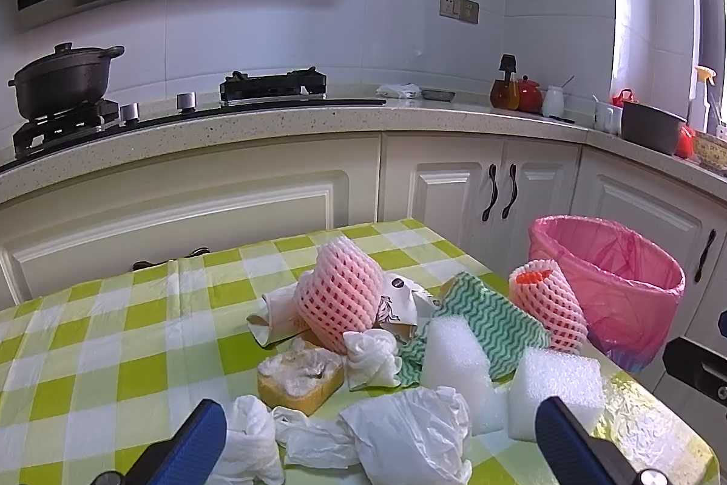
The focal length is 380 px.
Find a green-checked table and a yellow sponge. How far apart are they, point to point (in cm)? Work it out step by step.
Green-checked table: at (79, 360), depth: about 31.1 cm
Yellow sponge: at (301, 378), depth: about 28.8 cm
Offset across the image: about 27.0 cm
Depth offset = 31.1 - 28.8 = 2.3 cm
Straight-line distance = sqrt(offset across the image^2 + depth offset^2) = sqrt(27.0^2 + 2.3^2) = 27.1 cm
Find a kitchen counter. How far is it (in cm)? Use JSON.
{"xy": [261, 135], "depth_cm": 47.7}
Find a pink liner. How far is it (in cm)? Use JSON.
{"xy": [607, 287], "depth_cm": 36.2}
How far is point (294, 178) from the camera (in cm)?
56.6
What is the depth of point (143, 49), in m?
0.700
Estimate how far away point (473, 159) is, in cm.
70.7
